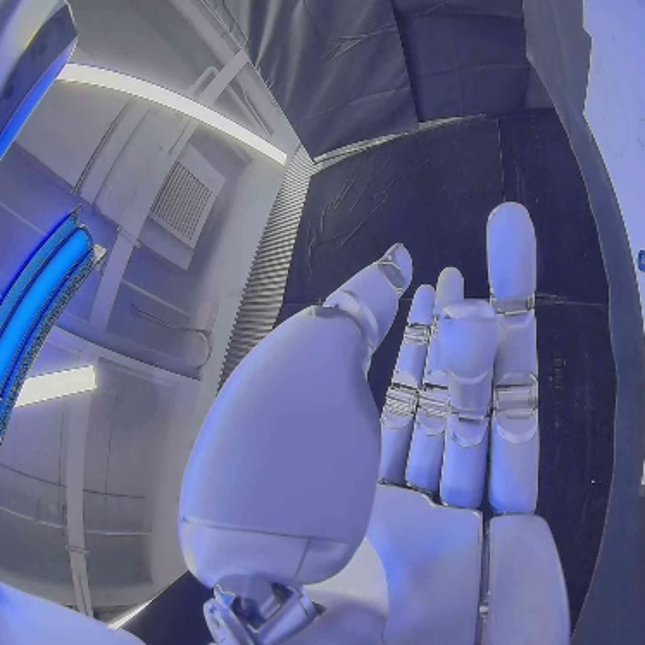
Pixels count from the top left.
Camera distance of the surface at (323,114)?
44.7 inches.
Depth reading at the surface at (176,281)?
64.6 inches.
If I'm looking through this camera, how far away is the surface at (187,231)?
64.5 inches.
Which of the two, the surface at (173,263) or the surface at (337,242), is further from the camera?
The surface at (173,263).
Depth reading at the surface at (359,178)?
44.4 inches.
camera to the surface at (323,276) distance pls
41.8 inches.
